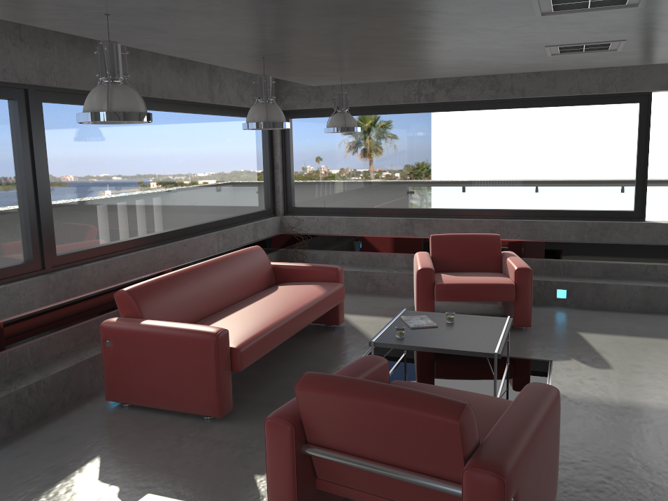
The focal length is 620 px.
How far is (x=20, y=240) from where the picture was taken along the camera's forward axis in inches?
191

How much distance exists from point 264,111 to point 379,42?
3.46 feet

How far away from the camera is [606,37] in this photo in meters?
4.39

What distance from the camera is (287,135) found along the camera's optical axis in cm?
881

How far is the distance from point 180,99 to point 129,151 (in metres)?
0.88

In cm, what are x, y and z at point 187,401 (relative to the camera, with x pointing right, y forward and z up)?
(-106, 446, -109)

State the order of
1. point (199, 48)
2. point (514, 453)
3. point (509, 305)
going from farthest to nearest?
point (509, 305) > point (199, 48) > point (514, 453)

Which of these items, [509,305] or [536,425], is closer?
[536,425]

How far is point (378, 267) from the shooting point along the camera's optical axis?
27.5ft

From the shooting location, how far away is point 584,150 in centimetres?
752

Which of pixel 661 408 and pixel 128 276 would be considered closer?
pixel 661 408

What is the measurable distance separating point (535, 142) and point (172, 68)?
440 centimetres

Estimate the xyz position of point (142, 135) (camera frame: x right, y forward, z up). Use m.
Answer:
(-1.92, 6.19, 1.15)

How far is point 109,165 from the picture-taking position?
5764 millimetres

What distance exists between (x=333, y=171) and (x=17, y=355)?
5046 millimetres

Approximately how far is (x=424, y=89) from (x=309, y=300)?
11.7 ft

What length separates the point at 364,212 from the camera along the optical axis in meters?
8.58

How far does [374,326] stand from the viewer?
6698mm

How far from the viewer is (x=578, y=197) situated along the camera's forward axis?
25.0ft

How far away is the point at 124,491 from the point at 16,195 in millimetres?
2537

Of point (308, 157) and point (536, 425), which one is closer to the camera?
point (536, 425)

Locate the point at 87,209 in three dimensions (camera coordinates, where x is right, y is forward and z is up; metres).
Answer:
(-2.20, 5.52, 0.37)

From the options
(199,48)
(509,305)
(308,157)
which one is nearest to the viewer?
(199,48)
